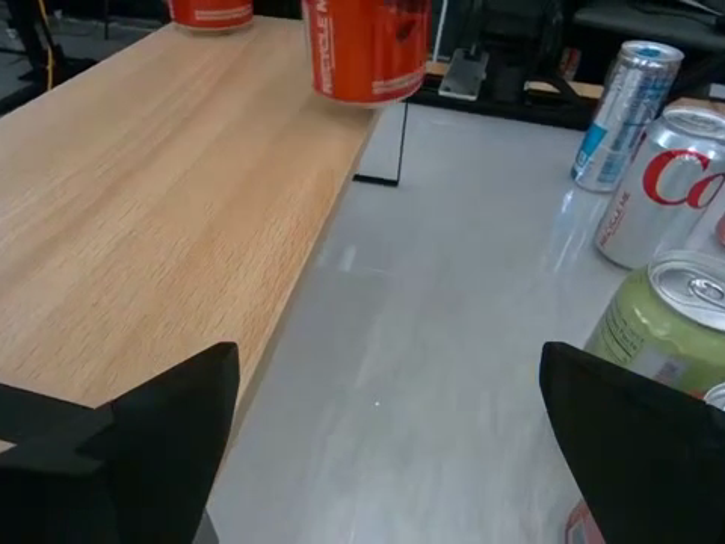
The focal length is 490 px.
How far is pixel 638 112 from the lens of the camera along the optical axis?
464 millimetres

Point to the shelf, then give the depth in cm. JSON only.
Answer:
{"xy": [379, 452], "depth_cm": 28.7}

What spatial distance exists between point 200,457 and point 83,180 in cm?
18.0

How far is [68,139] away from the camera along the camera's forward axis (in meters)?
0.242

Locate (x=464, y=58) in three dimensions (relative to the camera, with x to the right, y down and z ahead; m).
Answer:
(0.149, -0.315, 0.729)

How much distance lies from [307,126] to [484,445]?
8.38 inches

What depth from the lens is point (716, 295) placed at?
22.2cm

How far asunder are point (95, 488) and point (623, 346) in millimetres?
245

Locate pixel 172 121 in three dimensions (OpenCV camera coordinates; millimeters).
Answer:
(-105, -83, 265)

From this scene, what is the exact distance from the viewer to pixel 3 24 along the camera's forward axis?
10.536ft

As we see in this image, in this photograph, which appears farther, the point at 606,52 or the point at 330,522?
the point at 606,52

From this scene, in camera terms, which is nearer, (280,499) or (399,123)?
(280,499)

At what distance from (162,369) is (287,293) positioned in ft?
0.160

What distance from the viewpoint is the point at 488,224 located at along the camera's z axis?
464 millimetres

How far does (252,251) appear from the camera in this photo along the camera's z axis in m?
0.186

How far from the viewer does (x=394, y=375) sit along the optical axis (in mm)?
329

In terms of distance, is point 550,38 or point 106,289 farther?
point 550,38

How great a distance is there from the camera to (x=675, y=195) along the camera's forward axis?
372 millimetres
